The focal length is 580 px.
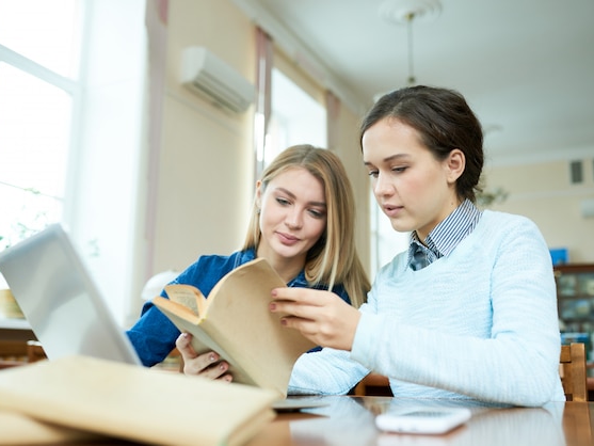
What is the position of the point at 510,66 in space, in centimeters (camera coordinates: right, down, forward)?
(205, -150, 556)

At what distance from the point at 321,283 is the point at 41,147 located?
7.53ft

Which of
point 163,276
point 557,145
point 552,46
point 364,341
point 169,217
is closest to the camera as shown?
point 364,341

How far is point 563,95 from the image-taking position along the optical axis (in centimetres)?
618

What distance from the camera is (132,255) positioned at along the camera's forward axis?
3210 mm

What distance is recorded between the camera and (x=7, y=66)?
3051mm

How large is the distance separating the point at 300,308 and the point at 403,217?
1.47ft

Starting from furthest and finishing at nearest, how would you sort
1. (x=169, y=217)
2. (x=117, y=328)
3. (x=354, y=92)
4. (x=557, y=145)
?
1. (x=557, y=145)
2. (x=354, y=92)
3. (x=169, y=217)
4. (x=117, y=328)

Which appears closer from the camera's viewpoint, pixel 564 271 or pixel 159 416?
pixel 159 416

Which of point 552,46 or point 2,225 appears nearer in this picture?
point 2,225

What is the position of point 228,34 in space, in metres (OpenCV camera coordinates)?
(-0.49, -1.35, 4.18)

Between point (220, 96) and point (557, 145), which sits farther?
point (557, 145)

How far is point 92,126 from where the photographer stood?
3.45m

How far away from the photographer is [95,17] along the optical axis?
139 inches

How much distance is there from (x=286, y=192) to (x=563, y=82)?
534 centimetres

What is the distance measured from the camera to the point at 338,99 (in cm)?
588

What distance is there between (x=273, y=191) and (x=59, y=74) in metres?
2.38

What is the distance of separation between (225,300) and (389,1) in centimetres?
417

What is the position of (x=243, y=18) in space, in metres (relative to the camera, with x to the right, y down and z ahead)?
(-0.40, -1.53, 4.37)

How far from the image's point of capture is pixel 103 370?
503 millimetres

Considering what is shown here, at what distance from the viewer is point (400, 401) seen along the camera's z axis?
0.93m

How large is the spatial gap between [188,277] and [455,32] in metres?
4.04

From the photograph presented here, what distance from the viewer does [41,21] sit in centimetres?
334
